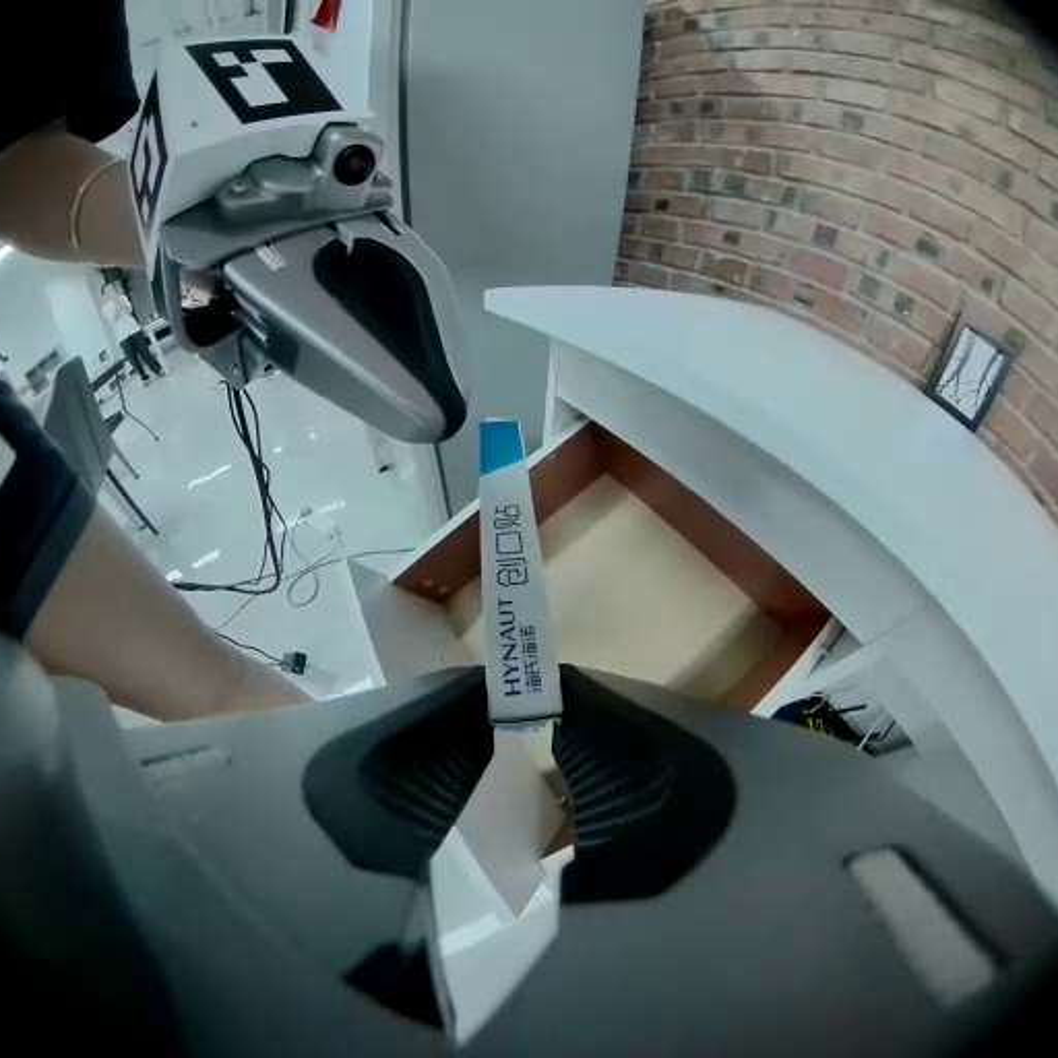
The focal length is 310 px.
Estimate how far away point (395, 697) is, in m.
0.070
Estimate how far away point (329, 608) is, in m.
0.832
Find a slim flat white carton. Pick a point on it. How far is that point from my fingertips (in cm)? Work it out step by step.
Where the fingertips would meet: pixel (509, 665), depth ≈ 10.7 cm
Slim flat white carton: pixel (513, 600), depth ≈ 10.9 cm
Ahead = object depth − fingertip depth = 10.9 − 10.7 = 0.2 cm
Right of the fingertips ≈ 0.1 cm
Down from the fingertips ≈ -2.4 cm
Distance = √(ahead² + right² + down²) = √(0.2² + 0.1² + (-2.4)²) = 2.4 cm
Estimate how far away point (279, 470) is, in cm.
102.9
